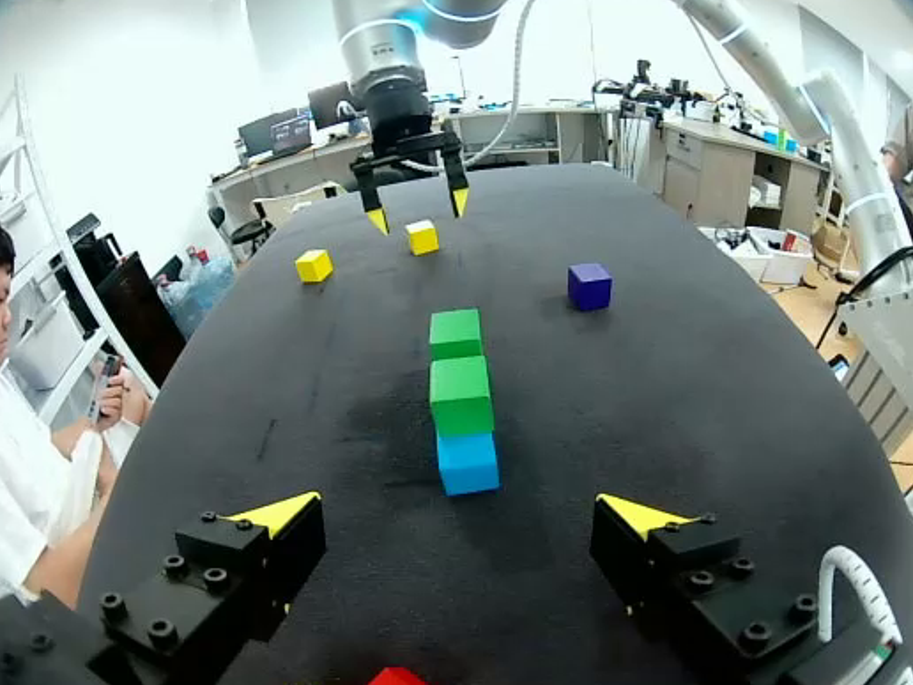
Which of the yellow cube @ column 315, row 266 or the blue cube @ column 468, row 461 does not have the other one to its right, from the camera's view?
Answer: the blue cube
Would the blue cube @ column 468, row 461 need a longer hook than the purple cube @ column 590, row 284 to pull it in to the camera?
Answer: no
Taking min over x of the image's centre point and the yellow cube @ column 315, row 266, which would be picked, the object or the centre?
Answer: the object
